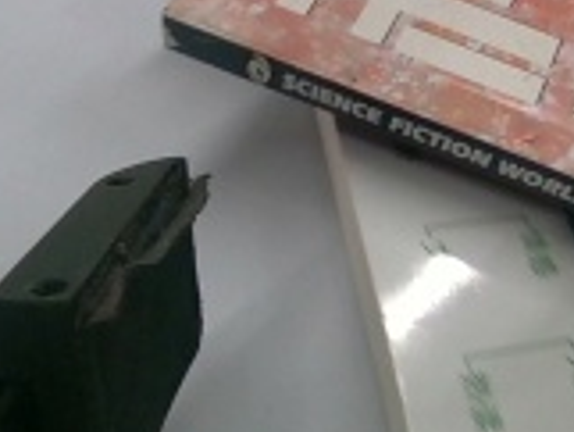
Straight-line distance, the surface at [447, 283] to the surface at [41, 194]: 7 cm.
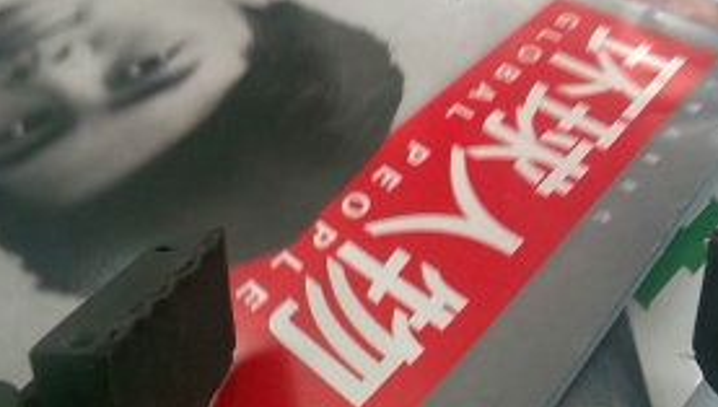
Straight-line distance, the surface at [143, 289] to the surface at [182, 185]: 7 cm.
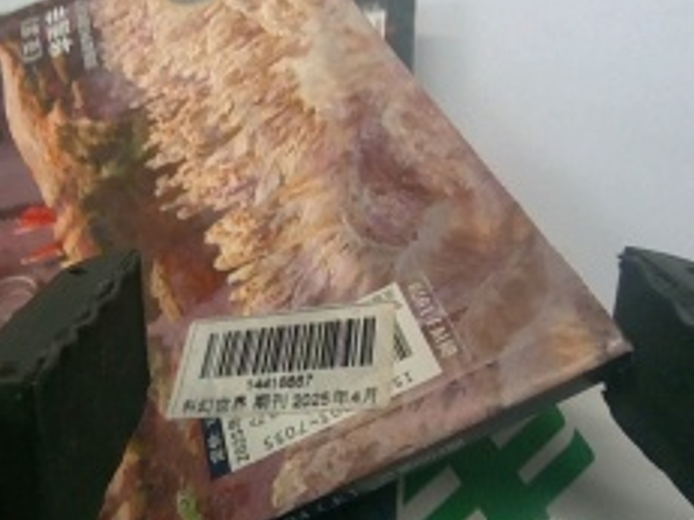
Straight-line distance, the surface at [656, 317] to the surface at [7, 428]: 8 cm.
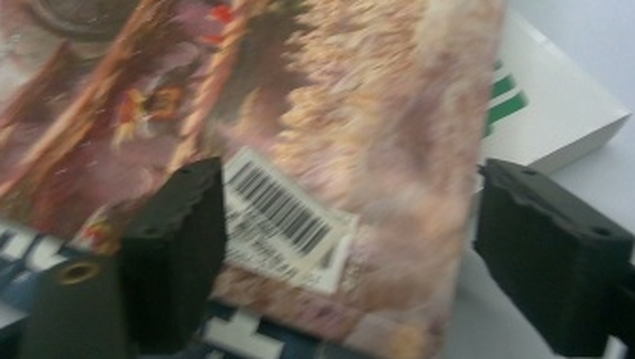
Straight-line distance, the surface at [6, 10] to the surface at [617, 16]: 25 cm.
